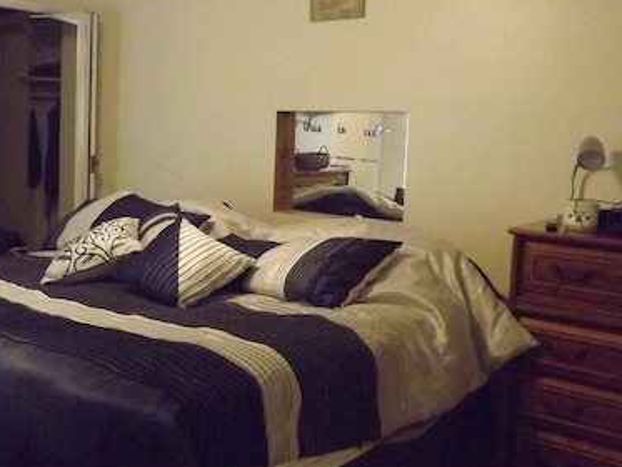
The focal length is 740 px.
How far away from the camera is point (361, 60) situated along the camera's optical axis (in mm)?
3384

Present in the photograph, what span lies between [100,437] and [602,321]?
1.73 metres

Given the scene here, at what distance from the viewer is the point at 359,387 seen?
216 cm

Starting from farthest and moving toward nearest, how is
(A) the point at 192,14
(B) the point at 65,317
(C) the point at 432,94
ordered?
(A) the point at 192,14
(C) the point at 432,94
(B) the point at 65,317

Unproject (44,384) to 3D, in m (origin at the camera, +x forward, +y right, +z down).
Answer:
(1.68, -0.62, 0.35)

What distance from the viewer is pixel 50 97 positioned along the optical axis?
5295 mm

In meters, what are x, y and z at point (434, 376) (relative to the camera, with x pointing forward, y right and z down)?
(2.46, 0.39, 0.46)

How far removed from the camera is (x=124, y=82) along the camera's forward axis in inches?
170

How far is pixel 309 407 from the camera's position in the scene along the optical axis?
1983 mm

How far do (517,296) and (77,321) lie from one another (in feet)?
4.99

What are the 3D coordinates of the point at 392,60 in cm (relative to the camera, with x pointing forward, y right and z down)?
(330, 36, -77)

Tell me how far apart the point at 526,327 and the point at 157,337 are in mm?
1342

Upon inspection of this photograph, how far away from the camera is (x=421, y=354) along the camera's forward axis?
2.44 meters

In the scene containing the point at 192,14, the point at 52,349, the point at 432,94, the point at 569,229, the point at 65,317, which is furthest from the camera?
the point at 192,14

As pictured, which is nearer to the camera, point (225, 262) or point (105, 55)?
point (225, 262)

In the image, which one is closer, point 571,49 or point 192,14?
point 571,49

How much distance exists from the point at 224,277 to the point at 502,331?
0.99 meters

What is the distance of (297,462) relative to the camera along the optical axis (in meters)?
1.99

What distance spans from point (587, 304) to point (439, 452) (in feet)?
2.35

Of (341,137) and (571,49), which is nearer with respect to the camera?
(571,49)

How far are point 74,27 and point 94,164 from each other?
0.86 m

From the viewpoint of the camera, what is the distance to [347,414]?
2.10 metres

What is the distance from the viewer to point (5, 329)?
2.03 m
